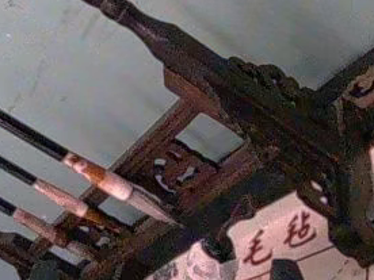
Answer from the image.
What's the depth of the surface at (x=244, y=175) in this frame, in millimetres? 299 millimetres.
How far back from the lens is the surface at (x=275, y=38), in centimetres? 37.4 centimetres.
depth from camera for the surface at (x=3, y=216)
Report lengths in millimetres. 633 millimetres.
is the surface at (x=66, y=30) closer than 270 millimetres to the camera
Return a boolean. False
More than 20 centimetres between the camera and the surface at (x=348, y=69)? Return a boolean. True
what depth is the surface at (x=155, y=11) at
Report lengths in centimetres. 37.6 centimetres.
